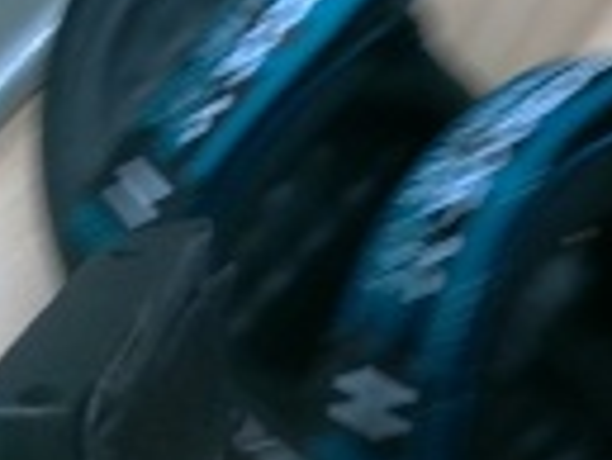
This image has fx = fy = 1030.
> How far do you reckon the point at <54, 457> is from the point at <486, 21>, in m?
approximately 0.162 meters
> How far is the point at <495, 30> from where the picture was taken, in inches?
approximately 8.4 inches
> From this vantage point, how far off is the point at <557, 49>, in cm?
approximately 21.1 centimeters
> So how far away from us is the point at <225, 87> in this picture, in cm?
approximately 17.6 centimeters
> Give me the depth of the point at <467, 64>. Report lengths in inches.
approximately 8.4 inches
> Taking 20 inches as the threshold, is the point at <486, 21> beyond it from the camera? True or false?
false
